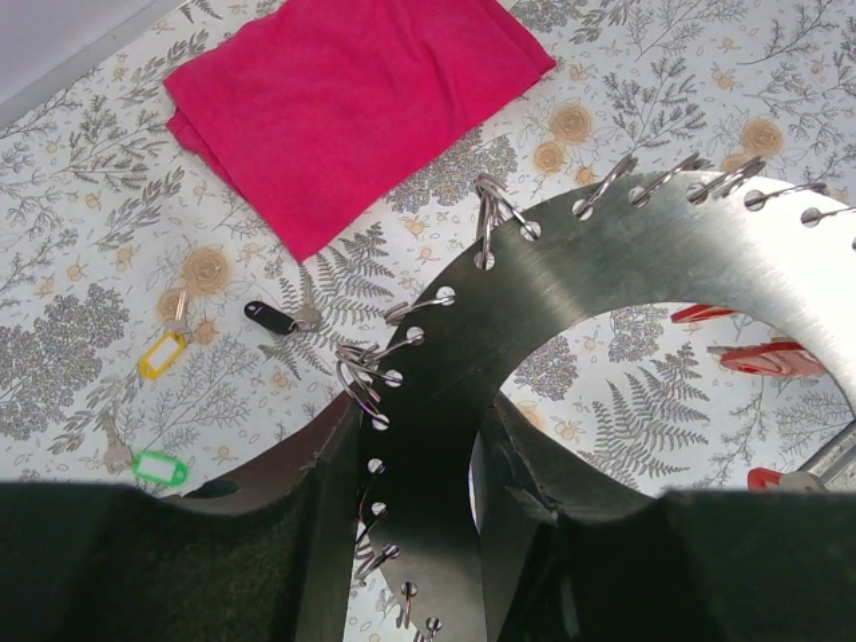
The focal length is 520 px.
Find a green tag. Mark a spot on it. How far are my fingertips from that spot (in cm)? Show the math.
Where the fingertips would meet: pixel (417, 393), depth ~ 14.9 cm
Green tag: pixel (153, 467), depth ~ 44.6 cm
Forward = object depth - fingertip depth = 44.6 - 14.9 = 29.7 cm
Right of the fingertips ~ -23.7 cm
Down from the fingertips ~ 10.2 cm
Total distance = sqrt(forward**2 + right**2 + down**2) = sqrt(29.7**2 + (-23.7)**2 + 10.2**2) = 39.3 cm
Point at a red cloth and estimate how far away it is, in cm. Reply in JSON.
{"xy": [328, 99], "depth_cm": 47.4}
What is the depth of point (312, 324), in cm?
46.4
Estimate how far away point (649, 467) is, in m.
0.449
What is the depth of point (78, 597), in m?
0.032
